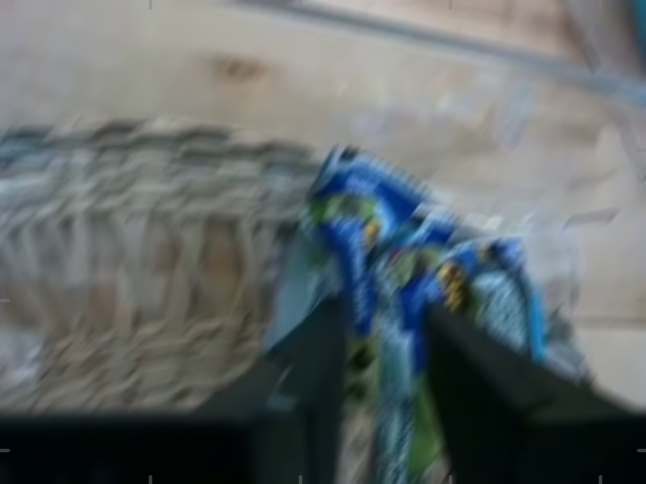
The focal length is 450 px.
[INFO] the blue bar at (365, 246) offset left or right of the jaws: Left by 0.4 centimetres.
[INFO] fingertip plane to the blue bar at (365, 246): 1.5 centimetres.
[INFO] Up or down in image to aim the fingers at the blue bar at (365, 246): Up.
